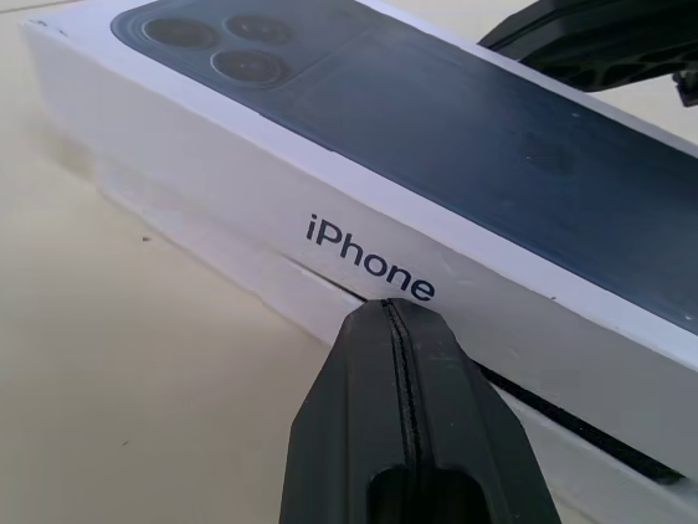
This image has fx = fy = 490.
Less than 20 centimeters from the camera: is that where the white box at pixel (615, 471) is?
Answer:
Yes
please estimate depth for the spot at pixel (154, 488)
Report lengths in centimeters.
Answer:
9.3 centimeters
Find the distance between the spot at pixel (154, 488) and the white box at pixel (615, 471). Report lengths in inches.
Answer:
3.6 inches
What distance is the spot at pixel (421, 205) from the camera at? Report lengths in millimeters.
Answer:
91 millimeters
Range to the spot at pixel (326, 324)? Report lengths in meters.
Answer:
0.119 meters
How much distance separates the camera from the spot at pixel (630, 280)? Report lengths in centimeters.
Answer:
9.0 centimeters
